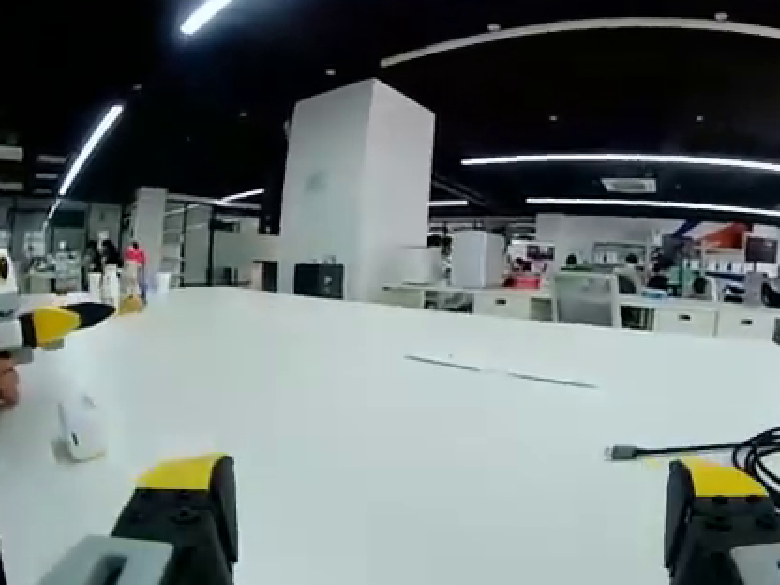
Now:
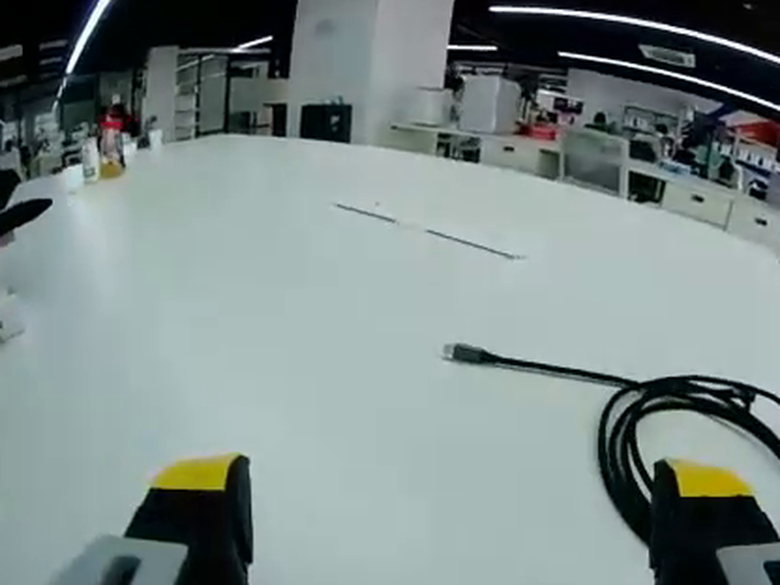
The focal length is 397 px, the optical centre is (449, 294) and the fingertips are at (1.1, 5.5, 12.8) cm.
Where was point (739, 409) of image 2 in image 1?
out of view
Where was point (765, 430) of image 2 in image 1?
out of view
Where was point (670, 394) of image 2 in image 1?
[764, 445]
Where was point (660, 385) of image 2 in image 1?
[756, 440]
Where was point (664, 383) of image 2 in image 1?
[757, 439]
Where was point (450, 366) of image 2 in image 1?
[614, 466]
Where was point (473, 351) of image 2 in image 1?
[627, 449]
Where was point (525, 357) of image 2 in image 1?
[665, 446]
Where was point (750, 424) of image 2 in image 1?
out of view
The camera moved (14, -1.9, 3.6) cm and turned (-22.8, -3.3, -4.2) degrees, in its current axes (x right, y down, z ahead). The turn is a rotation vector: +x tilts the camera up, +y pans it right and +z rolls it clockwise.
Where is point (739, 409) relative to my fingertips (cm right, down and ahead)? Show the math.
Same point in image 1: out of view, so can't triangulate
Depth by eye ≈ 22.3 cm
Right of the camera ≈ 21.1 cm
Down from the camera ≈ 8.4 cm
Offset = (right, down, depth) - fingertips = (21.1, 8.4, 22.3) - (1.1, 5.5, 12.8) = (20.0, 2.9, 9.5) cm
Would the fingertips close on that exact spot? no
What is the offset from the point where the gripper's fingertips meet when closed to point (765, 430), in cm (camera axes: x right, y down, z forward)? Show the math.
Same point in image 1: out of view, so can't triangulate
Depth by eye ≈ 20.0 cm
Right of the camera ≈ 22.2 cm
Down from the camera ≈ 9.5 cm
Offset = (right, down, depth) - fingertips = (22.2, 9.5, 20.0) - (1.1, 5.5, 12.8) = (21.1, 4.0, 7.2) cm
Would the fingertips close on that exact spot? no
